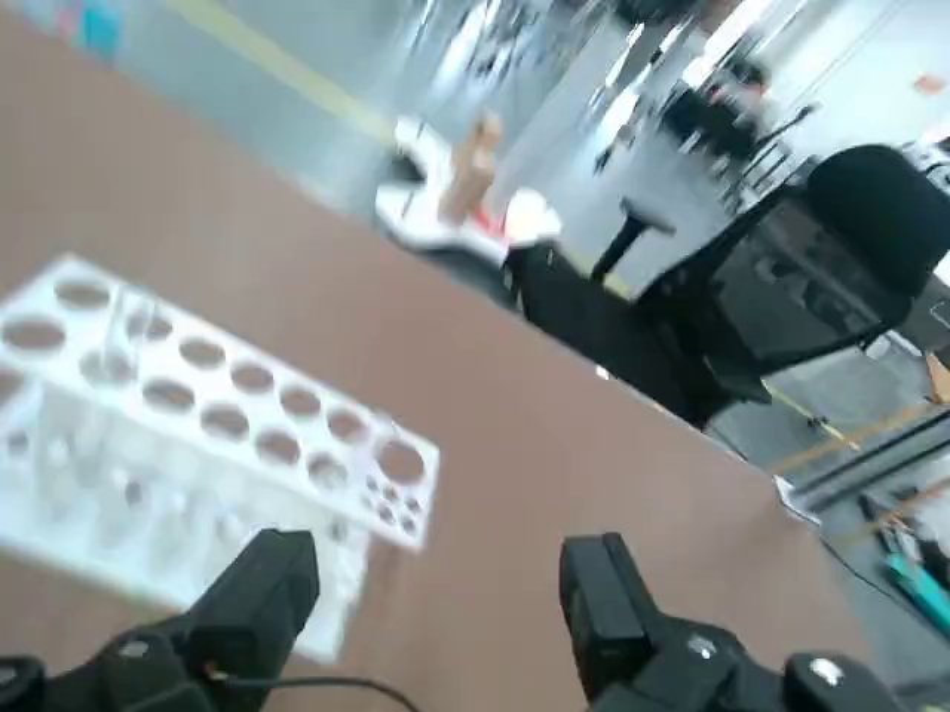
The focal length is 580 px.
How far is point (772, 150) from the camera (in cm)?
599.1
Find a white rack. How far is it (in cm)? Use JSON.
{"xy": [159, 441], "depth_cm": 27.6}
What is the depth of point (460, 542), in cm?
43.6
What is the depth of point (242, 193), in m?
0.540
